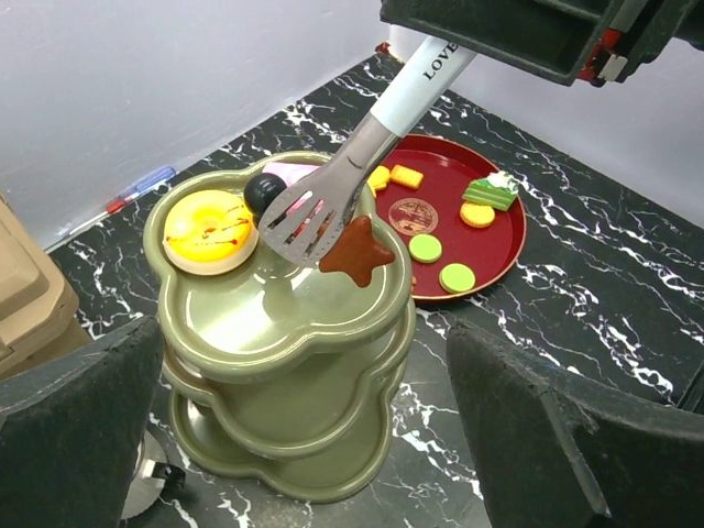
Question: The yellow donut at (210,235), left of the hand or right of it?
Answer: left

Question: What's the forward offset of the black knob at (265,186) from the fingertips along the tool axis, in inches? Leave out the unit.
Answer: 6

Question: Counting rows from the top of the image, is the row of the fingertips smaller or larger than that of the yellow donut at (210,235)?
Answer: larger

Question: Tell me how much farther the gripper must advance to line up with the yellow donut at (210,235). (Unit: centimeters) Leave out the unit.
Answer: 15

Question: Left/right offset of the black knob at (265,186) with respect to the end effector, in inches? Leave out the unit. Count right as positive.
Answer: -1

